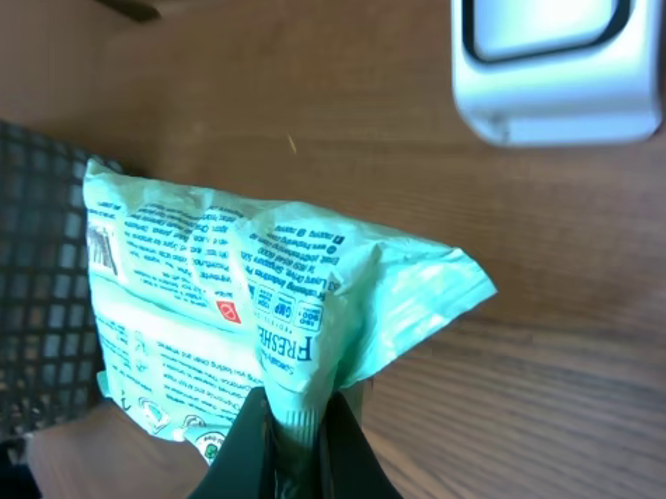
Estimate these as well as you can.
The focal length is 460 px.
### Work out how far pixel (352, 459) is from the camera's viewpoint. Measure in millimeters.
64 mm

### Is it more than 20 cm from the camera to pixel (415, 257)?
no

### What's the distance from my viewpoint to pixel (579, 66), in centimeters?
20.6 cm

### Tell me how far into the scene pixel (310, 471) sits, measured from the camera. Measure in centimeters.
7.8 cm

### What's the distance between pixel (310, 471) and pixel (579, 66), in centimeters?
20.8 cm

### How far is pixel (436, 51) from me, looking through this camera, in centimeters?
32.9 cm

